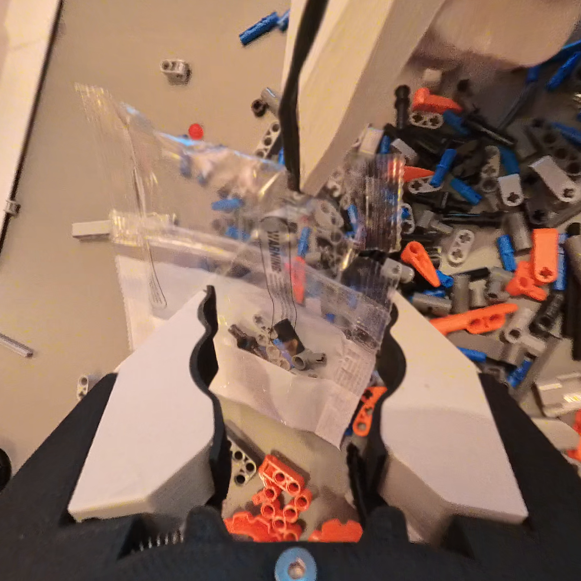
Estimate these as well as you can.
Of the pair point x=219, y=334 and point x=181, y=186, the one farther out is point x=219, y=334.
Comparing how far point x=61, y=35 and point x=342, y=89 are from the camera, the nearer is point x=342, y=89.
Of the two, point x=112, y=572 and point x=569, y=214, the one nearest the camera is point x=112, y=572.
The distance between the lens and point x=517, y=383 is 14.2 cm.
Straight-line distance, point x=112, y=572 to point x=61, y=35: 32.6 cm.
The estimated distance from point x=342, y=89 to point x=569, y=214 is 12.3 cm.
